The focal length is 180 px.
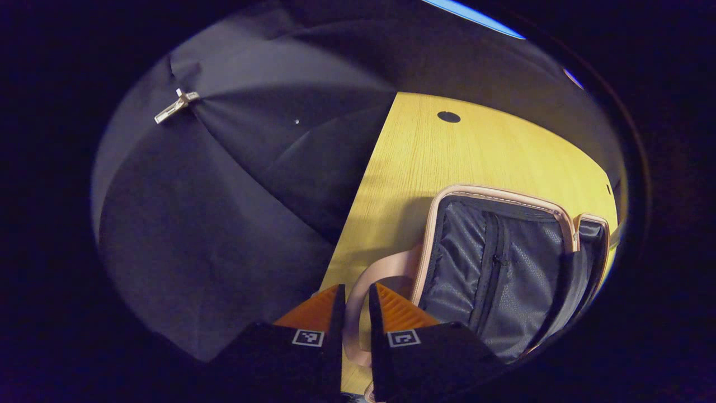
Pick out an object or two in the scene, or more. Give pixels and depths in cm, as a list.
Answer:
- pink suitcase handle (374,273): 14.4 cm

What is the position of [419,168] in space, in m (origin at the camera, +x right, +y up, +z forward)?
(0.100, 0.066, 0.269)

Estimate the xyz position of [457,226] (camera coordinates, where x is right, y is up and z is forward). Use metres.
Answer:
(0.107, -0.027, 0.168)

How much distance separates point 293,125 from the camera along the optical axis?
371 mm

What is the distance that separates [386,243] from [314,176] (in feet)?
0.977

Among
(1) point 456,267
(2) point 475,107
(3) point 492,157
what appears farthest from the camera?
(2) point 475,107

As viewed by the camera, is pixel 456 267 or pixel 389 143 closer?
pixel 456 267

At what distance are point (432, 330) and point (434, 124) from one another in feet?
1.290

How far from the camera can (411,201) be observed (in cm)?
24.2

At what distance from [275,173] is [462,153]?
395 millimetres

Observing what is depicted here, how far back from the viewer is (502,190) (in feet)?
0.500

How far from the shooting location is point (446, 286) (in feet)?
0.475

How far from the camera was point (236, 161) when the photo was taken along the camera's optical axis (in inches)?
11.99

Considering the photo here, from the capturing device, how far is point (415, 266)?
148 millimetres

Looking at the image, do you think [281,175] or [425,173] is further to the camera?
[281,175]

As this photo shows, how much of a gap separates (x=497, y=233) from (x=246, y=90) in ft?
1.675

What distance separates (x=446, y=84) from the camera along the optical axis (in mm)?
325

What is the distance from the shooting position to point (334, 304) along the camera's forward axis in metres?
0.103
